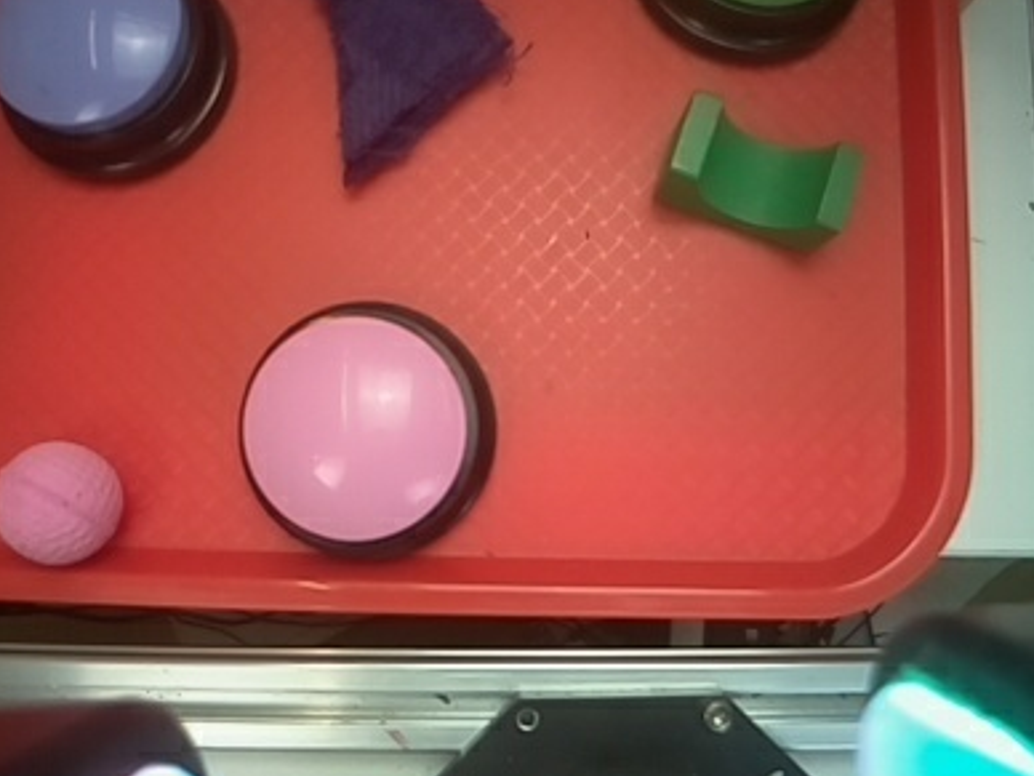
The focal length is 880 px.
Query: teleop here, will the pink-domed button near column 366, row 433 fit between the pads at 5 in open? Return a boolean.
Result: True
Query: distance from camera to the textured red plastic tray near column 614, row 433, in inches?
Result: Around 11.9 in.
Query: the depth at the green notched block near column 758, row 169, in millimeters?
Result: Around 295 mm.
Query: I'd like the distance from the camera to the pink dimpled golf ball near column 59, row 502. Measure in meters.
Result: Around 0.273 m.
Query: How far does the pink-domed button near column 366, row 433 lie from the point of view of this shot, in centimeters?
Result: Around 27.4 cm.
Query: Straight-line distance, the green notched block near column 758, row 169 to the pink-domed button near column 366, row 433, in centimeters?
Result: Around 15.7 cm.
